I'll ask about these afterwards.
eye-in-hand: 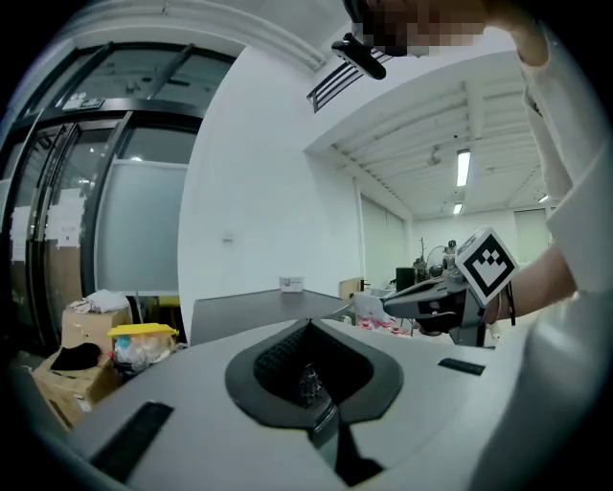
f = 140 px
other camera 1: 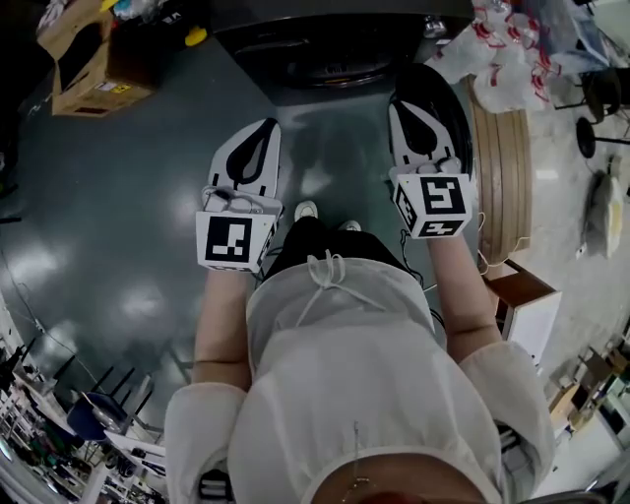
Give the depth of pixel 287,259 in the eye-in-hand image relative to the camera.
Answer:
1.40 m
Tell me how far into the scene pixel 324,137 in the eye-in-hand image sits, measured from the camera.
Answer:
1.41 m
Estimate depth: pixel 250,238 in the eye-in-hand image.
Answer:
1.19 m
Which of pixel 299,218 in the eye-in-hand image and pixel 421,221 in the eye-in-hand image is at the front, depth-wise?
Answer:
pixel 299,218 in the eye-in-hand image
